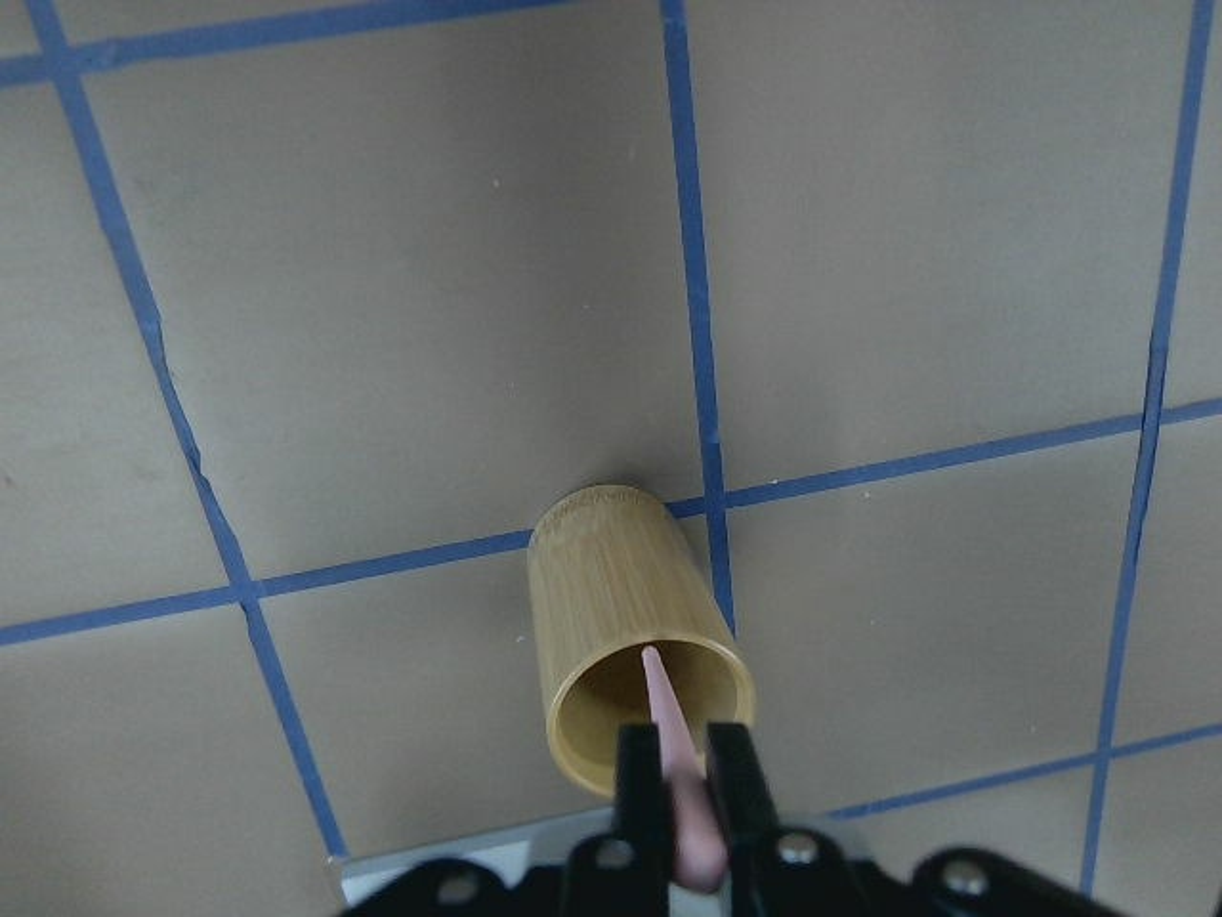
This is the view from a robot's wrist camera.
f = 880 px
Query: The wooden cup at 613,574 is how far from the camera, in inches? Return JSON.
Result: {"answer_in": 14.4}
